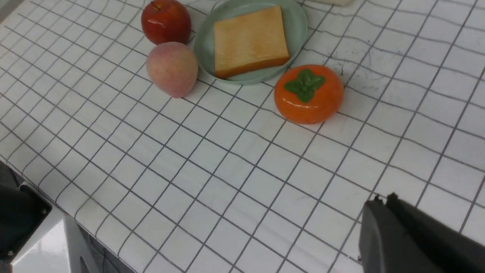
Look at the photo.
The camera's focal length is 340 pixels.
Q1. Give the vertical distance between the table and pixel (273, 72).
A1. 1.5 centimeters

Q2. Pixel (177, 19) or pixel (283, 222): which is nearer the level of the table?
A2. pixel (283, 222)

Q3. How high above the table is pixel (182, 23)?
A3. 4.6 centimeters

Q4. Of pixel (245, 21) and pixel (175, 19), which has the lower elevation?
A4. pixel (245, 21)

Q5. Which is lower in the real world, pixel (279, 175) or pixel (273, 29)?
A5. pixel (279, 175)

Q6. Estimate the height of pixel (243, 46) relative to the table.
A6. 3.5 centimeters

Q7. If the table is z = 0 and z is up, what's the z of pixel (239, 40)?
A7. 3.5 centimeters

